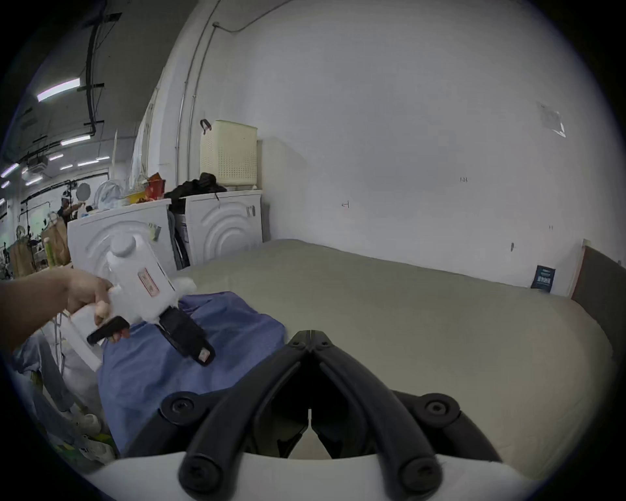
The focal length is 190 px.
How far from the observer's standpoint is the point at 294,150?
3.676 ft

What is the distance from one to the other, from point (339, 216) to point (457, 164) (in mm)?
722

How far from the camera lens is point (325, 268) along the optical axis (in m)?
0.804

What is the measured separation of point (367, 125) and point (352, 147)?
0.159m

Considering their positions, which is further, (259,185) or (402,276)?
(259,185)

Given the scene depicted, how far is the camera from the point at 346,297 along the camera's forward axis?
572 mm

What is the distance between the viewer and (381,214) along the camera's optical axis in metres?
0.937

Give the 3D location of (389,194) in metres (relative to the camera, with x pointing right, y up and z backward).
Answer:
(0.396, 0.295, -0.884)

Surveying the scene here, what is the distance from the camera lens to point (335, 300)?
0.558 metres

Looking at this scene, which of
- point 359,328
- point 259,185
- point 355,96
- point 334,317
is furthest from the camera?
point 259,185

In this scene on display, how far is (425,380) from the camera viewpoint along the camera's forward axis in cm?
25.4

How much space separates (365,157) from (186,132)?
5.440ft

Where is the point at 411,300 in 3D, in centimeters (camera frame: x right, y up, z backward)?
(32.5, -16.4, -54.1)

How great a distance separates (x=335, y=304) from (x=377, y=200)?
64.2 centimetres

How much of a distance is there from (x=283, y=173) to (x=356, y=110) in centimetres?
64.6

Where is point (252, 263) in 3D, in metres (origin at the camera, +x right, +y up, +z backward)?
(-0.282, -0.057, -0.829)

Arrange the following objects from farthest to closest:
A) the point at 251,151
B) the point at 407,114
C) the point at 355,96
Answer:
the point at 251,151, the point at 355,96, the point at 407,114

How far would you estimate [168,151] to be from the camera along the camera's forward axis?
118.8 centimetres

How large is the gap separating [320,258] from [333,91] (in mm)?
1024

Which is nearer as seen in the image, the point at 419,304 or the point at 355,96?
the point at 419,304

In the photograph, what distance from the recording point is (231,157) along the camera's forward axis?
1.042 meters

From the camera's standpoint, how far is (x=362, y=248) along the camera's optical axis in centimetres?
104.3
